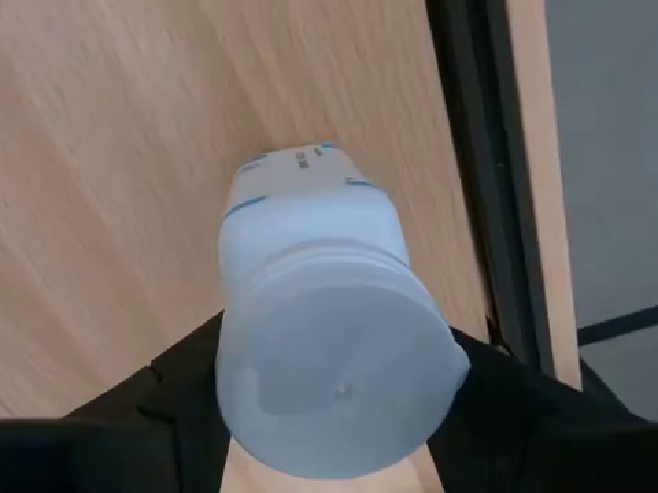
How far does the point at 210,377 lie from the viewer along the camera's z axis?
7.3cm

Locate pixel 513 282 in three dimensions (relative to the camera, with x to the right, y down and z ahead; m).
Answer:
(0.079, 0.016, 0.200)

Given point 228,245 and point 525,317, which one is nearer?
point 228,245

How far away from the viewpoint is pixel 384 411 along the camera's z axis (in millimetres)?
74

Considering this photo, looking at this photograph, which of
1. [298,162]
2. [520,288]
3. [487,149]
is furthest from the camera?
[520,288]

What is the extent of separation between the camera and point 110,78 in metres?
0.123

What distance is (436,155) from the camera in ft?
0.478

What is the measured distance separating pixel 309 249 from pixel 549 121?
5.69 inches

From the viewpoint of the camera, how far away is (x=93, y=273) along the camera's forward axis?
0.489 feet

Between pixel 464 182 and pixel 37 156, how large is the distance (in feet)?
0.503

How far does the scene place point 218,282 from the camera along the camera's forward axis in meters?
0.156

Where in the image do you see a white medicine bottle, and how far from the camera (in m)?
(321,286), 0.066 m

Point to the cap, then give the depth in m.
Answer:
(259, 377), 0.068 m

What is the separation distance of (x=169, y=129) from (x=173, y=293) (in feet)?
0.193

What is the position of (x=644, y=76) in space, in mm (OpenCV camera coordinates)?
(671, -364, 1013)

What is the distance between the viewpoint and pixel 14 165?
0.130 m

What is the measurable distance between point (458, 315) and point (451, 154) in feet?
0.207

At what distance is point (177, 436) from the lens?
0.194ft

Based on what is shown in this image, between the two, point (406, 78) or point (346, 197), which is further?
point (406, 78)
